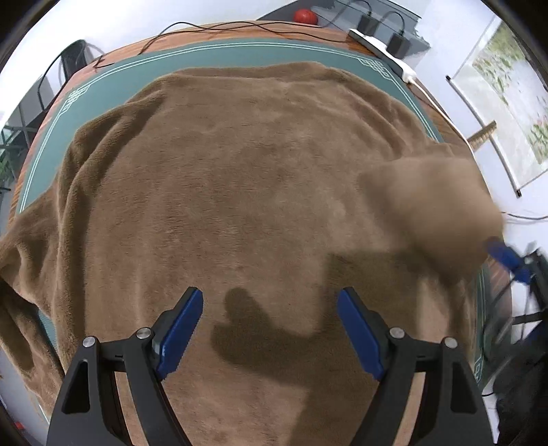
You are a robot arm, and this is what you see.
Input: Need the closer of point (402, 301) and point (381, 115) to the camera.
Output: point (402, 301)
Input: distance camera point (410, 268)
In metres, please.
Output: 0.164
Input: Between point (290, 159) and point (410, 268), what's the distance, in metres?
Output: 0.153
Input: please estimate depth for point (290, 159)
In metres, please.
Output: 0.182
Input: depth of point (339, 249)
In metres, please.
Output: 0.162
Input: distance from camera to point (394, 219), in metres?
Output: 0.177
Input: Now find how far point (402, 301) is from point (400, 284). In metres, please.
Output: 0.015
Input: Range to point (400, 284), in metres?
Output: 0.159
